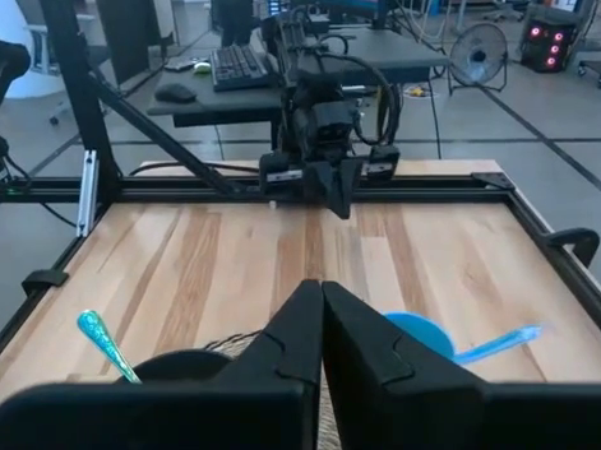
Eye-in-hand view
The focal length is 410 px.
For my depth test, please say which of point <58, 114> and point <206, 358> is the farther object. Point <58, 114>
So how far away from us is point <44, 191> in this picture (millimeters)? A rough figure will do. 781 millimeters
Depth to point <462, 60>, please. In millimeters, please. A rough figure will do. 4777 millimeters
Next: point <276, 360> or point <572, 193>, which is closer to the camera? Point <276, 360>
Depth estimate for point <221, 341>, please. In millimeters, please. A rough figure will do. 504 millimeters
